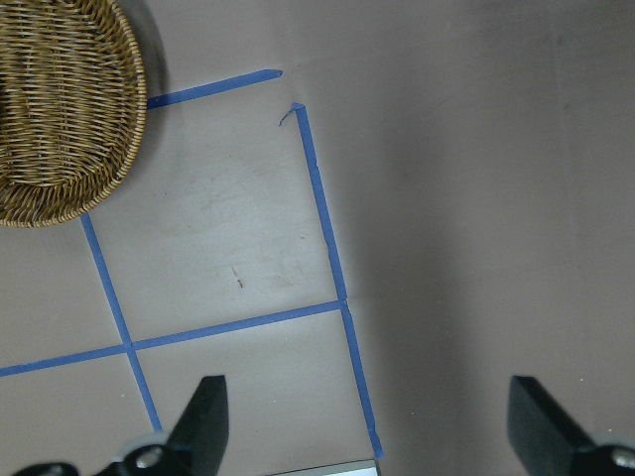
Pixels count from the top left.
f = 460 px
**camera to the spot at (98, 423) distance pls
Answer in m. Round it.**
approx. 0.53 m

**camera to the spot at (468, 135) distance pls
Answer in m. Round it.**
approx. 0.44 m

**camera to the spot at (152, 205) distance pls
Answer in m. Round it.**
approx. 0.46 m

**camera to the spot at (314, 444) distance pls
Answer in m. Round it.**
approx. 0.53 m

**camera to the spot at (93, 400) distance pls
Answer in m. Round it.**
approx. 0.52 m

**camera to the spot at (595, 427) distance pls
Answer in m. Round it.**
approx. 0.51 m

